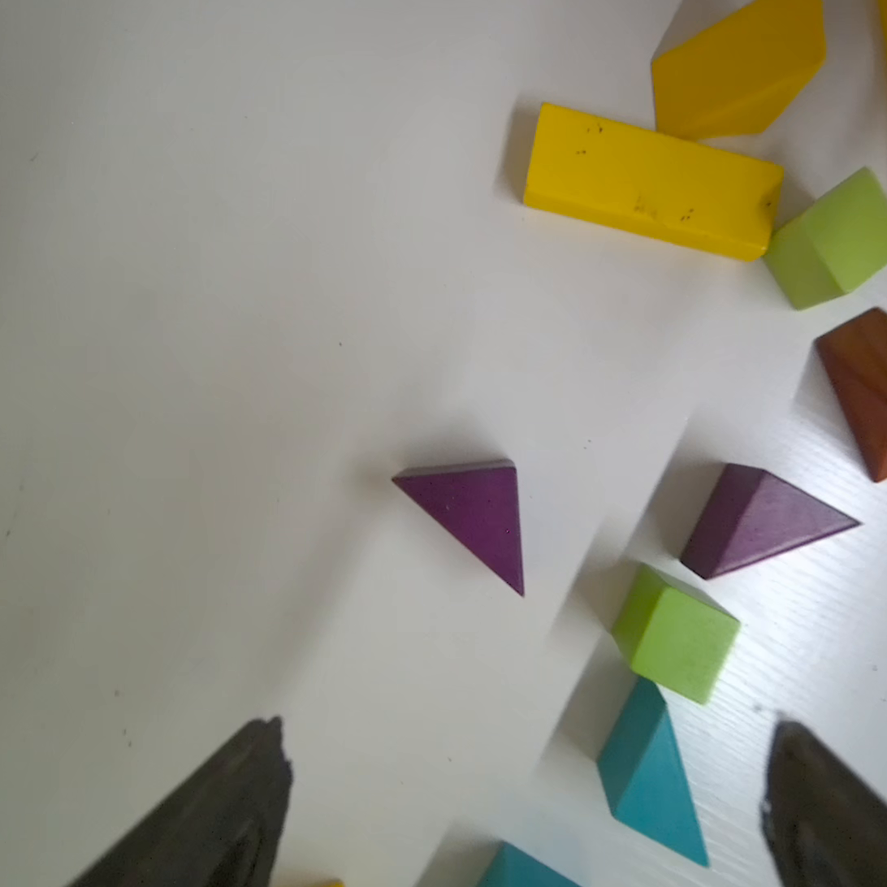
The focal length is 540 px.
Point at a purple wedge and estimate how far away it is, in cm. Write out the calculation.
Pixel: (472, 512)
Endpoints: (455, 540), (517, 470)
Apparent size = √((517 - 455)² + (540 - 470)²) = 94 px
True size ≈ 3.1 cm
Depth = focal length × true size / apparent size = 540 × 3.1 / 94 = 17.8 cm
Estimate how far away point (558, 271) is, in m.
0.20
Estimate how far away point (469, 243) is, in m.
0.20
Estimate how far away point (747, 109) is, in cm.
18.8
